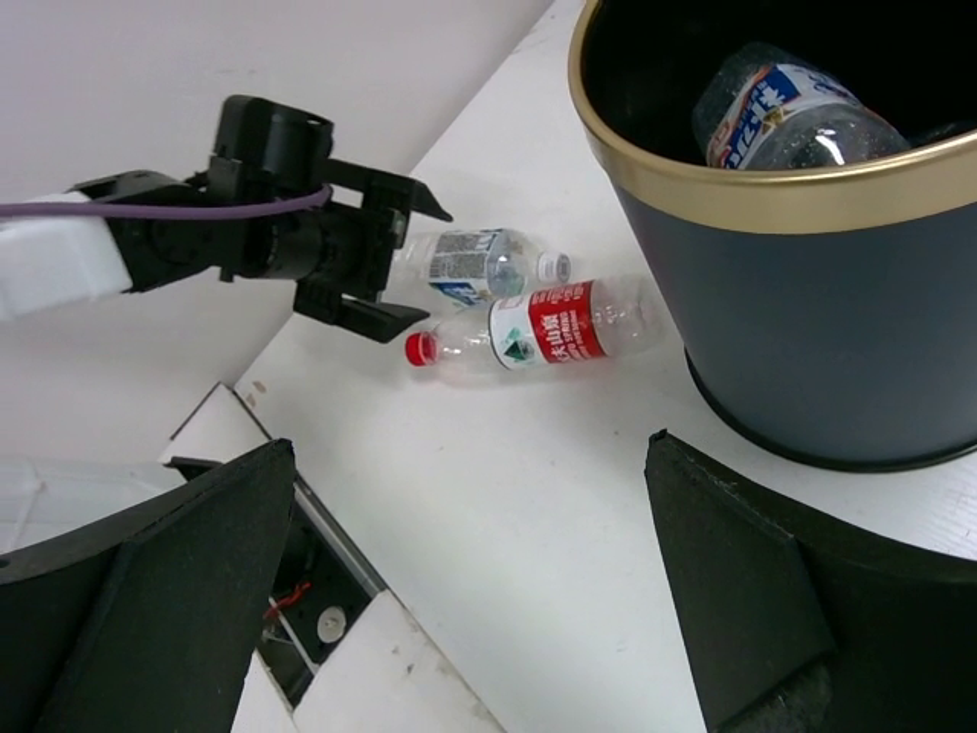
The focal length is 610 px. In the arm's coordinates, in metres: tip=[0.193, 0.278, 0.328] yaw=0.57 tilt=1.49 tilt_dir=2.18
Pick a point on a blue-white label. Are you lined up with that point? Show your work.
Blue-white label: pixel (782, 90)
Where the gripper would land if lowered straight down: (717, 648)
Gap right in the picture ≈ 0.112 m
Gap up in the picture ≈ 0.181 m
Picture right, in the arm's axes = (cos(yaw), sin(yaw)) = (cos(0.57), sin(0.57)) = (0.842, 0.540)
Picture up, in the arm's axes = (-sin(yaw), cos(yaw)) = (-0.540, 0.842)
Move = gap right × picture right + gap up × picture up = 0.112 × (0.842, 0.540) + 0.181 × (-0.540, 0.842) = (-0.003, 0.213) m
Target = tip + move = (0.193, 0.278) + (-0.003, 0.213) = (0.190, 0.491) m
Distance to move = √((-0.003)² + 0.213²) = 0.213 m
Lined up (within 0.02 m)? 0.213 ≥ 0.02, so no
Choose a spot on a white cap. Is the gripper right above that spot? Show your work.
White cap: pixel (554, 263)
Where the gripper would land if lowered straight down: (717, 648)
Gap right in the picture ≈ -0.069 m
Gap up in the picture ≈ 0.328 m
Picture right, in the arm's axes = (cos(yaw), sin(yaw)) = (cos(0.57), sin(0.57)) = (0.842, 0.540)
Picture up, in the arm's axes = (-sin(yaw), cos(yaw)) = (-0.540, 0.842)
Move = gap right × picture right + gap up × picture up = -0.069 × (0.842, 0.540) + 0.328 × (-0.540, 0.842) = (-0.235, 0.239) m
Target = tip + move = (0.193, 0.278) + (-0.235, 0.239) = (-0.042, 0.517) m
Distance to move = √((-0.235)² + 0.239²) = 0.335 m
Lined up (within 0.02 m)? 0.335 ≥ 0.02, so no
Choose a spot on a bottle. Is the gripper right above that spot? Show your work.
Bottle: pixel (596, 319)
Where the gripper would land if lowered straight down: (717, 648)
Gap right in the picture ≈ -0.029 m
Gap up in the picture ≈ 0.220 m
Picture right, in the arm's axes = (cos(yaw), sin(yaw)) = (cos(0.57), sin(0.57)) = (0.842, 0.540)
Picture up, in the arm's axes = (-sin(yaw), cos(yaw)) = (-0.540, 0.842)
Move = gap right × picture right + gap up × picture up = -0.029 × (0.842, 0.540) + 0.220 × (-0.540, 0.842) = (-0.143, 0.170) m
Target = tip + move = (0.193, 0.278) + (-0.143, 0.170) = (0.050, 0.448) m
Distance to move = √((-0.143)² + 0.170²) = 0.222 m
Lined up (within 0.02 m)? 0.222 ≥ 0.02, so no
